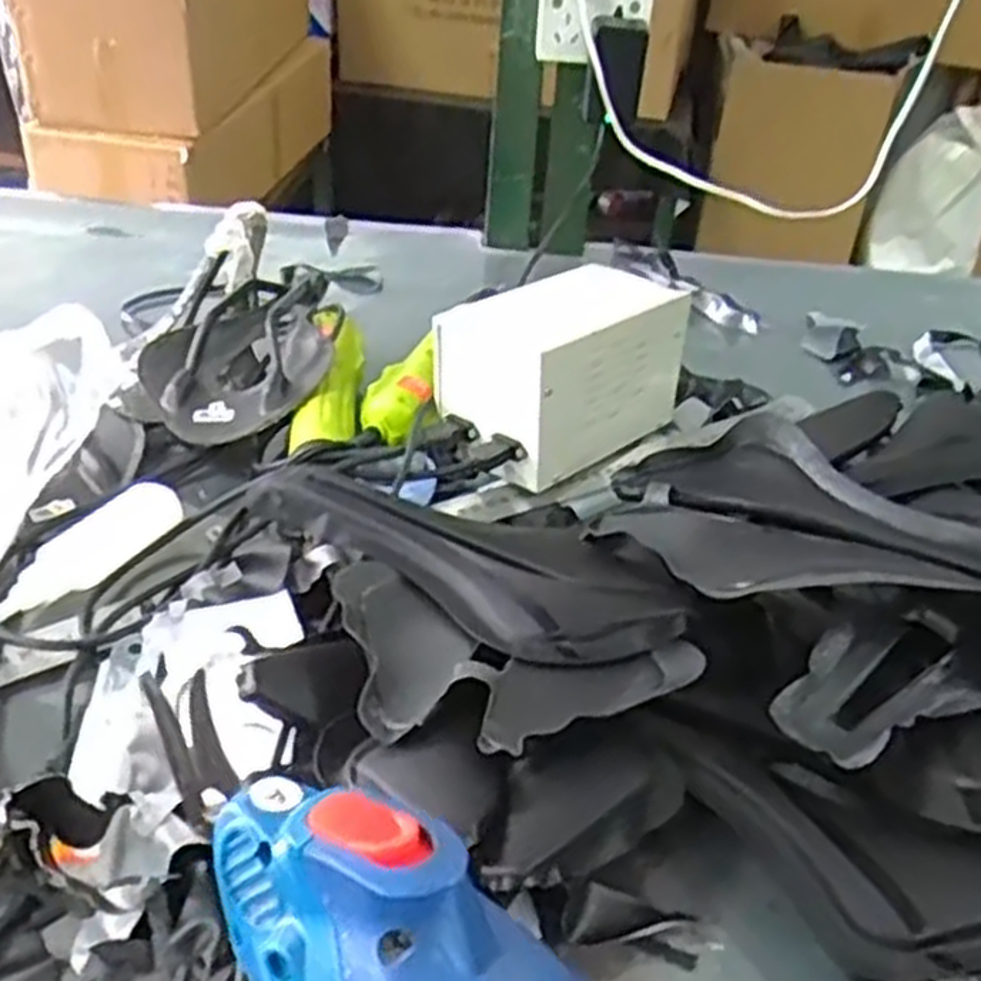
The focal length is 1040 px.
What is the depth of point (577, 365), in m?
0.626
